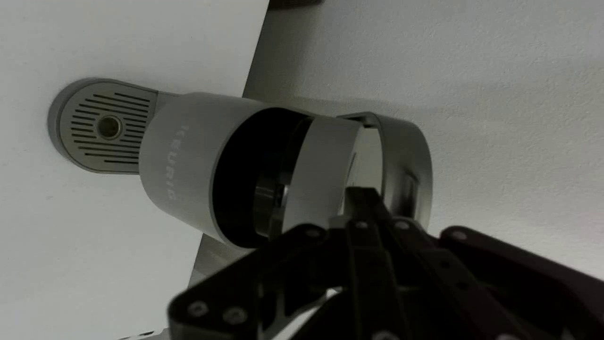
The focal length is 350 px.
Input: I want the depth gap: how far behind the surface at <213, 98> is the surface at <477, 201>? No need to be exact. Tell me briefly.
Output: It's 317 mm farther away.
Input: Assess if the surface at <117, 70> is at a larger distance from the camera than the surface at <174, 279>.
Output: no
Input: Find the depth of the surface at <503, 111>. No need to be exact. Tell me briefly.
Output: Looks like 566 mm.
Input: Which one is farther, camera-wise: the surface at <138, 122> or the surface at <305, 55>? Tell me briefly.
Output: The surface at <305, 55>, by depth.
